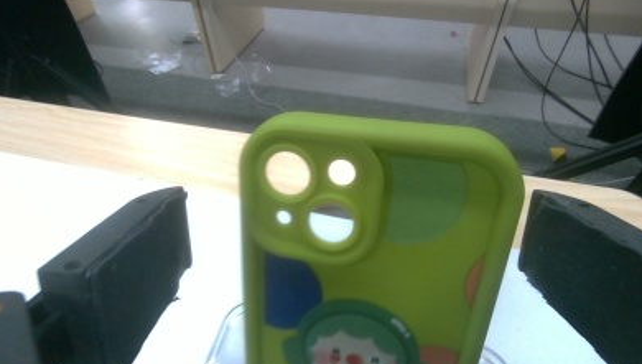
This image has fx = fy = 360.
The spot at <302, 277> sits 4.5 in from the camera.
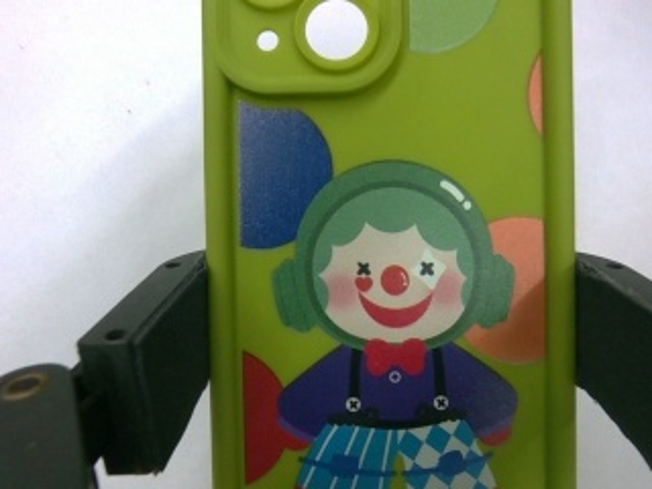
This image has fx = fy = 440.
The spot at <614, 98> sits 7.3 in from the camera.
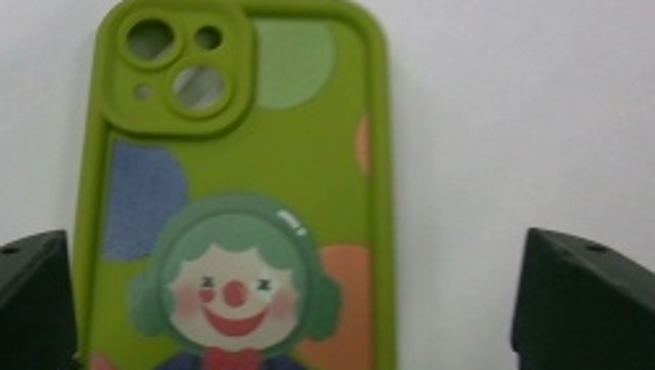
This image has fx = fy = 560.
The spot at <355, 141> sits 5.8 in from the camera.
